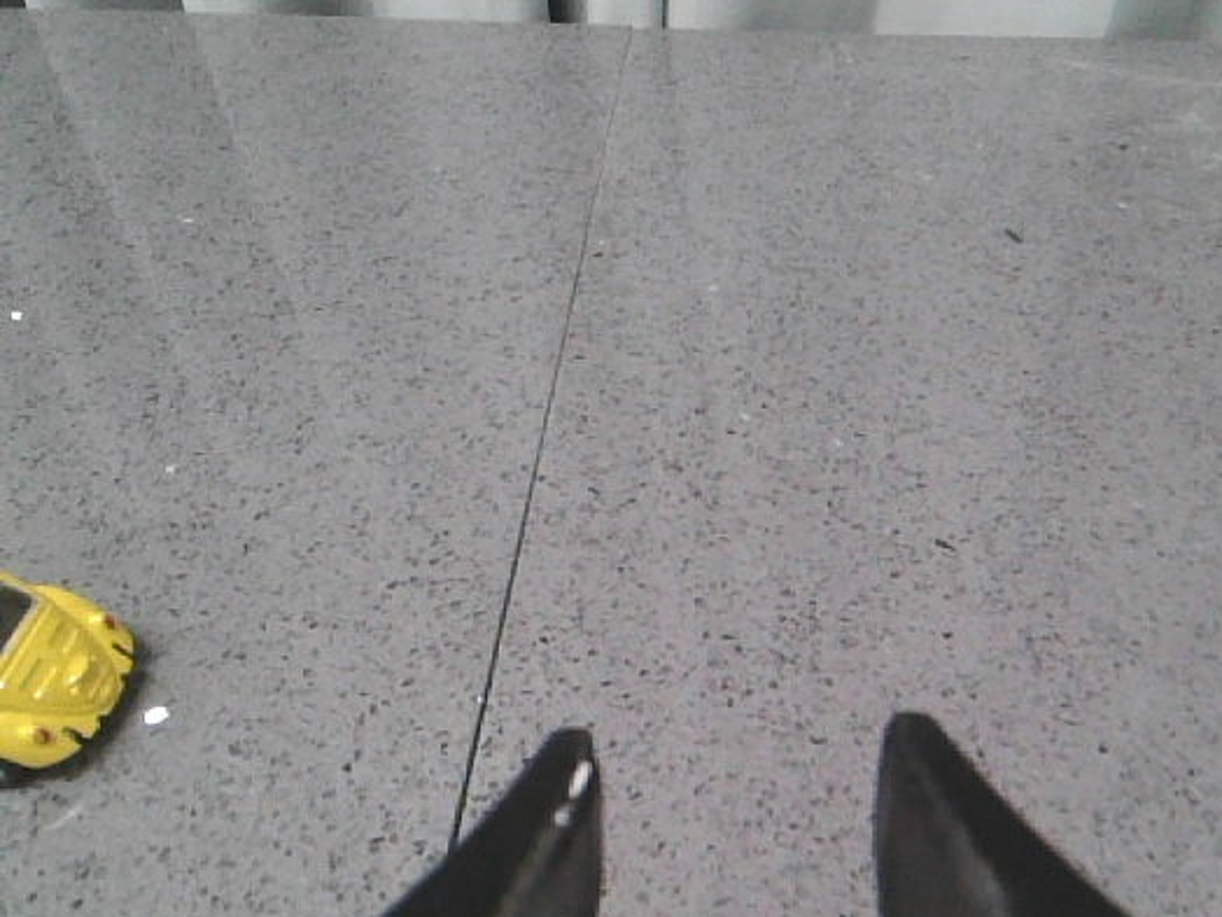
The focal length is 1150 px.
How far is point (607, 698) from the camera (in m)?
0.292
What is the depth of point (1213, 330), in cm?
41.2
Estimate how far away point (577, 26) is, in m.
0.587
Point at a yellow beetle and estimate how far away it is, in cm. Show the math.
Position in the image: (64, 649)
Edge pixels: (67, 591), (67, 759)
Apparent span = 759 - 591 = 168 px
Physical span ~ 4.2 cm
Distance = focal length * physical span / apparent span = 1150 * 4.2 / 168 = 28.8 cm
